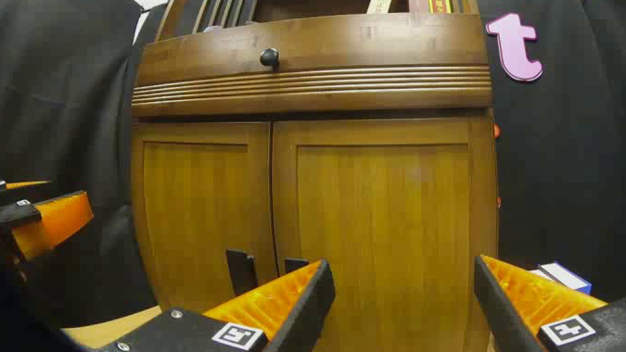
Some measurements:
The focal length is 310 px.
Please estimate how far point (548, 233) lies from the shoe cabinet at (313, 190).
(a) 0.544 m
(b) 0.899 m
(c) 1.485 m
b
Please estimate how far point (236, 155) lies from point (411, 190).
(a) 0.241 m
(b) 0.157 m
a
Please estimate how far point (201, 258) lies from point (507, 68).
(a) 0.552 m
(b) 0.142 m
(c) 0.280 m
(d) 1.087 m
d
